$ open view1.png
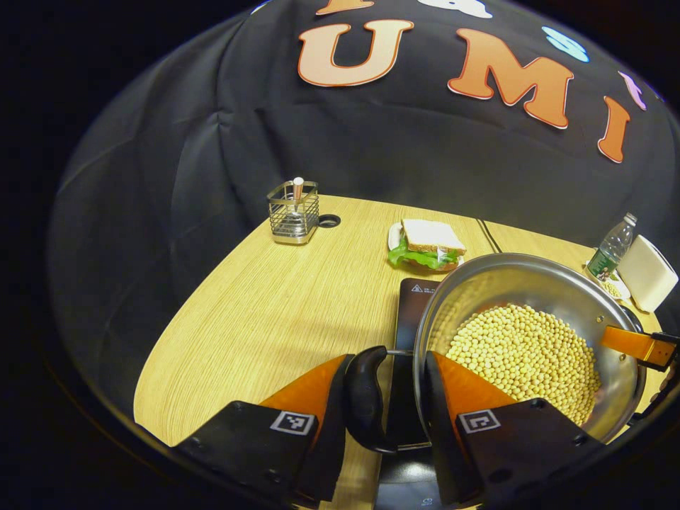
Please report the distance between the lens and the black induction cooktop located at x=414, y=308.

242 millimetres

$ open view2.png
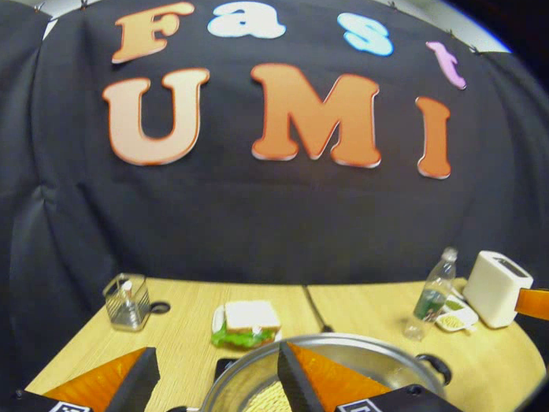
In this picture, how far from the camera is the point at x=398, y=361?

240 millimetres

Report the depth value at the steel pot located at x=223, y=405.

171 millimetres

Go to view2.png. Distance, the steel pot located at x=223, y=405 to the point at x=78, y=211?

751 millimetres

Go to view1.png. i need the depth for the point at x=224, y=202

634 millimetres

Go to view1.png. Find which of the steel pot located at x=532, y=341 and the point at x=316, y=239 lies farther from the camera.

The point at x=316, y=239

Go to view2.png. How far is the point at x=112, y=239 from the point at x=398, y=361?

832 millimetres

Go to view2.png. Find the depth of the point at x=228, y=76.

598 millimetres

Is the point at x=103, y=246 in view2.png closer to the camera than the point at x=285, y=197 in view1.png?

No

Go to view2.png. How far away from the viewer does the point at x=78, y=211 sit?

611 millimetres

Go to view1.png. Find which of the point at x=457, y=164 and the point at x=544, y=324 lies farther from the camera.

The point at x=457, y=164

